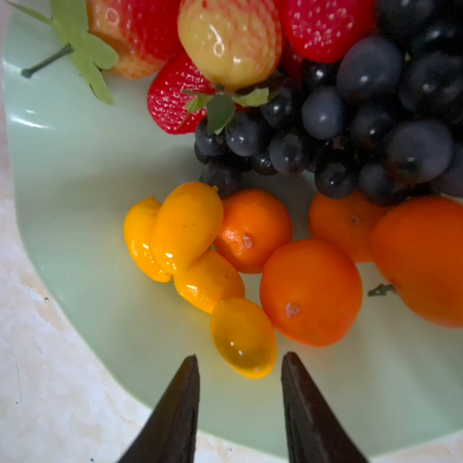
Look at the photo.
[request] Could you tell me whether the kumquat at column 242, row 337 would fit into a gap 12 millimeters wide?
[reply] no
